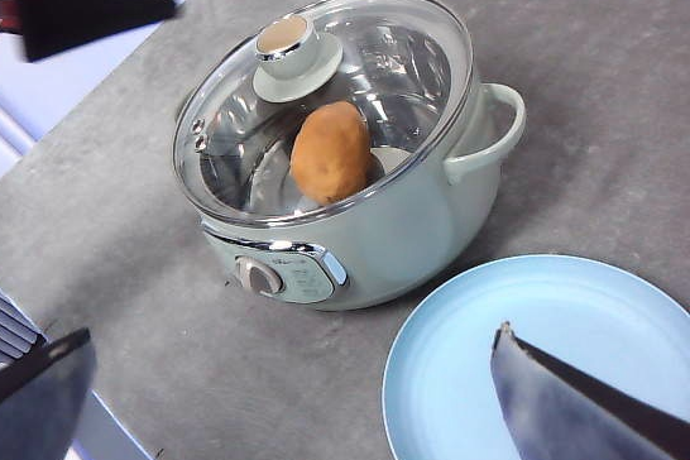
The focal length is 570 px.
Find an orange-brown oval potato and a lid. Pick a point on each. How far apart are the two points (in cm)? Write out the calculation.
Orange-brown oval potato: pixel (331, 144), depth ≈ 44.1 cm
Lid: pixel (384, 52), depth ≈ 47.5 cm
Gap in the image plane ≈ 9.4 cm
Depth gap = 47.5 − 44.1 = 3.4 cm
Total distance = √(gap in the image plane² + depth gap²) = √(9.4² + 3.4²) = 10.0 cm
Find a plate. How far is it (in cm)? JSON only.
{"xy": [602, 319], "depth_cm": 38.3}
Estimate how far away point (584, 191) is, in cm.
45.2
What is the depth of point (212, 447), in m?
0.45
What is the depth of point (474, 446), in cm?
36.9
